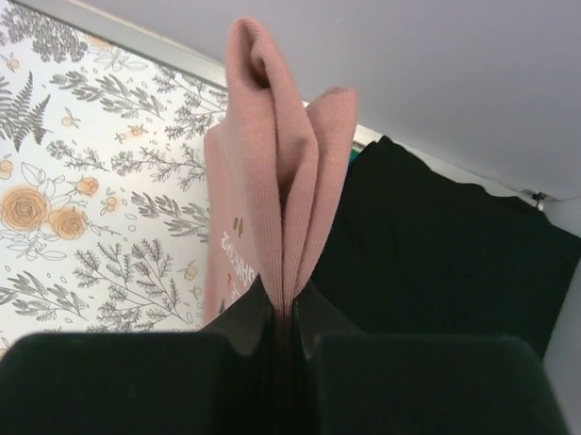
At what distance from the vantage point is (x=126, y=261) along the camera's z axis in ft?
1.135

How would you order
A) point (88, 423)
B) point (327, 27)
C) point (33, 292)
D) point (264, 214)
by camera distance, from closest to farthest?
point (88, 423), point (264, 214), point (327, 27), point (33, 292)

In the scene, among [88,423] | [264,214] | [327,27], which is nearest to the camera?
[88,423]

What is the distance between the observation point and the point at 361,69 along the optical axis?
32.5cm

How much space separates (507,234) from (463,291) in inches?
2.84

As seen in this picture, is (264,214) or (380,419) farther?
(264,214)

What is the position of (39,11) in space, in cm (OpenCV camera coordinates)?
(-24.6, -20.2, 35.8)

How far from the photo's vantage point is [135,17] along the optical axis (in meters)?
0.360

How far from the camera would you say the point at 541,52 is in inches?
9.60

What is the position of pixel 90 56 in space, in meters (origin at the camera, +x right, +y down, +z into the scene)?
(-0.198, -0.160, 0.362)

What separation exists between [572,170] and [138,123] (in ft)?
1.432

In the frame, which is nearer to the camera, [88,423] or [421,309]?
[88,423]

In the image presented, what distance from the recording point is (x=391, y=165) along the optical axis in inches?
13.54

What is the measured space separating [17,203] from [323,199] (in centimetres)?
34.9

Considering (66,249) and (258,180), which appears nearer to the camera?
(258,180)

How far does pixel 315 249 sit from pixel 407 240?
0.851 feet

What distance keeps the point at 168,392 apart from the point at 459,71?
32.0 cm

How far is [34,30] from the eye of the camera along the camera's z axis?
1.163 feet

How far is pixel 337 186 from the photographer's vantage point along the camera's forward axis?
10.0 cm

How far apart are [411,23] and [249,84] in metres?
0.204

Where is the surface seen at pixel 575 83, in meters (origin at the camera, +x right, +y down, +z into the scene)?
(0.201, -0.095, 0.260)

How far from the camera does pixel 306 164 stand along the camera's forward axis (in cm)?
9.7

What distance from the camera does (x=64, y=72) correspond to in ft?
1.166
